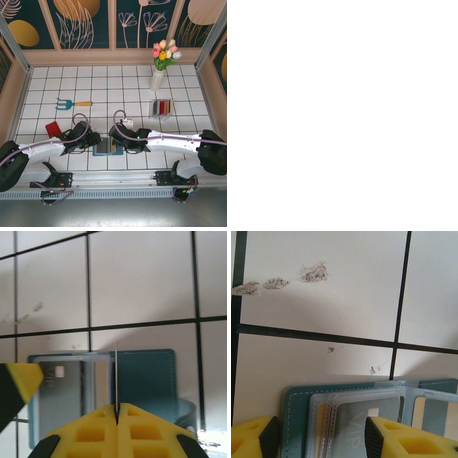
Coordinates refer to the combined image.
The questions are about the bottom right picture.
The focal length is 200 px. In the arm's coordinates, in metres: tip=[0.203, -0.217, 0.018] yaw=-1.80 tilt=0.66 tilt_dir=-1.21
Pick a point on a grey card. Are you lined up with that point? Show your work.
Grey card: at (360, 432)
Where the gripper would land if it went straight down: (316, 421)
Error right in the image ~ 0.026 m
Error up in the image ~ -0.012 m
Image right, in the arm's axes = (cos(yaw), sin(yaw)) = (cos(-1.80), sin(-1.80)) = (-0.227, -0.974)
Image up, in the arm's axes = (-sin(yaw), cos(yaw)) = (0.974, -0.227)
Move = error right * image right + error up * image up = 0.026 * (-0.227, -0.974) + (-0.012) * (0.974, -0.227) = (-0.018, -0.023) m
Target = tip + move = (0.203, -0.217) + (-0.018, -0.023) = (0.185, -0.240) m
Length of the move = sqrt((-0.018)**2 + (-0.023)**2) = 0.029 m
Lined up (within 0.02 m)? 0.029 >= 0.02, so no
